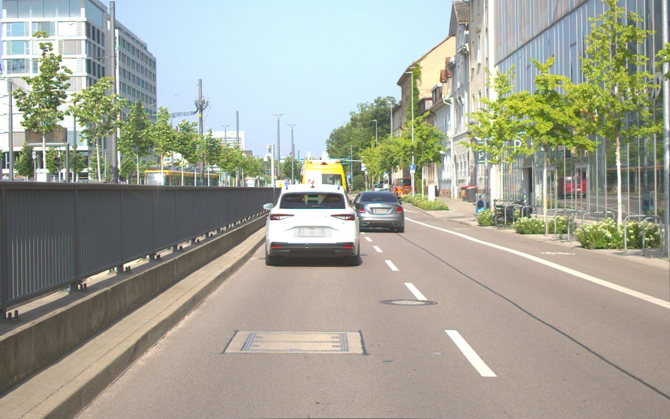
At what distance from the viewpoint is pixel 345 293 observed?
1674cm

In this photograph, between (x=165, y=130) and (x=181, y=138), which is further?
(x=181, y=138)

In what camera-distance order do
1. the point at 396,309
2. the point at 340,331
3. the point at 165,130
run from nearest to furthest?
the point at 340,331 → the point at 396,309 → the point at 165,130

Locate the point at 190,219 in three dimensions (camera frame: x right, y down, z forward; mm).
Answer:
(-2268, 227, 19024)

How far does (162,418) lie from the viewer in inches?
306

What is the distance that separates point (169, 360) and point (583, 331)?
468cm

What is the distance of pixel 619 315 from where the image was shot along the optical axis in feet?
47.1

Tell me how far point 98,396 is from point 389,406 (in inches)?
80.4

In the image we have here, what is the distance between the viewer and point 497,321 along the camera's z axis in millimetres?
13473

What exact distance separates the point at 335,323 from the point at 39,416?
250 inches

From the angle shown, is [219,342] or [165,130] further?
[165,130]

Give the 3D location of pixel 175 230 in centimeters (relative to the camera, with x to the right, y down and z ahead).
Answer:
(-226, 36, 1719)

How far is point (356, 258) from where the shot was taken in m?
25.0

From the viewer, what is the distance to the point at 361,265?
2276 centimetres

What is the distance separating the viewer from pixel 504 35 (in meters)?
76.9

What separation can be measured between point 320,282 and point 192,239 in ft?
7.14

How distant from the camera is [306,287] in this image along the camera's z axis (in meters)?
17.6

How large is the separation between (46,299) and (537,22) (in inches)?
2250

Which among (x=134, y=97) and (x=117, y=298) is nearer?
(x=117, y=298)

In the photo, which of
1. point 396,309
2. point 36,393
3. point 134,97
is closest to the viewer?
point 36,393

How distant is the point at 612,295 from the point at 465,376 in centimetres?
794

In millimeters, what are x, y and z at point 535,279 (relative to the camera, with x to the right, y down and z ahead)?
(3372, 1220, 19876)

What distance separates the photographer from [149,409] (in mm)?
8051
